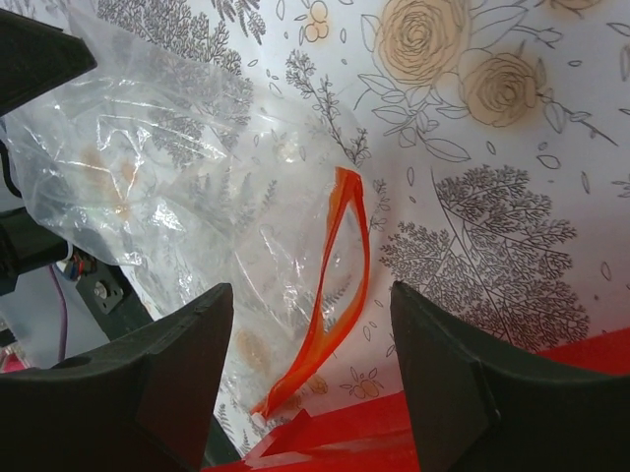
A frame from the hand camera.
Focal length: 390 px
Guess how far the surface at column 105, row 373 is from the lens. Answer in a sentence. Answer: The estimated depth of the surface at column 105, row 373 from the camera is 0.062 m.
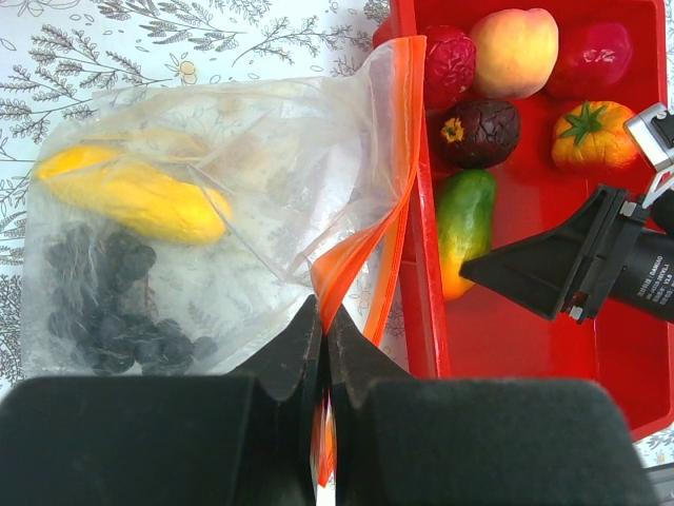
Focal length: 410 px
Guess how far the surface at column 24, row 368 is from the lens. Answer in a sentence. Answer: The estimated depth of the surface at column 24, row 368 from the camera is 0.288 m.
